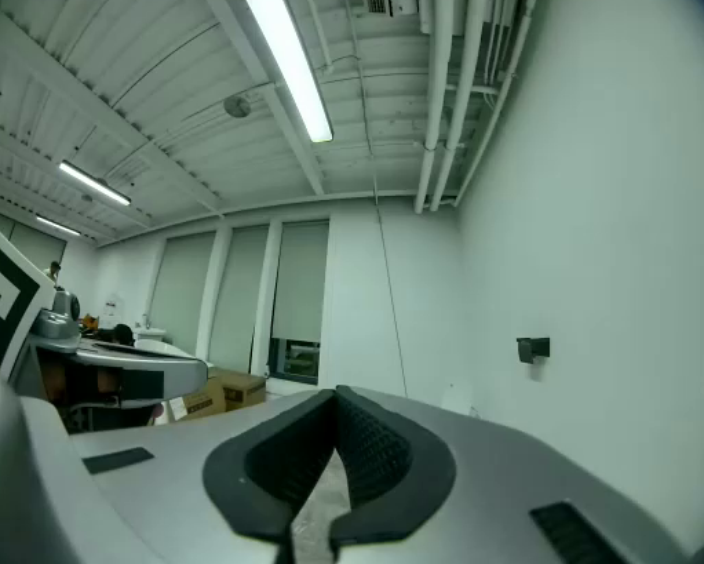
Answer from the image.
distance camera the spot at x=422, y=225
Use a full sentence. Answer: Looking through the camera, the spot at x=422, y=225 is about 2.29 metres away.
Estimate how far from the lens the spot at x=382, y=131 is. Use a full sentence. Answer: The spot at x=382, y=131 is at a depth of 1.70 metres.
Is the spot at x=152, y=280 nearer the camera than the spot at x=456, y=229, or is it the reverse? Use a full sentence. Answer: Comparing the spot at x=152, y=280 and the spot at x=456, y=229, the smaller distance from the camera belongs to the spot at x=456, y=229.
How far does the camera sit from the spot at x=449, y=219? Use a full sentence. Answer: The spot at x=449, y=219 appears at a camera distance of 2.26 metres.
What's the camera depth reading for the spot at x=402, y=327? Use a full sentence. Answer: The camera sees the spot at x=402, y=327 at a depth of 2.05 metres.
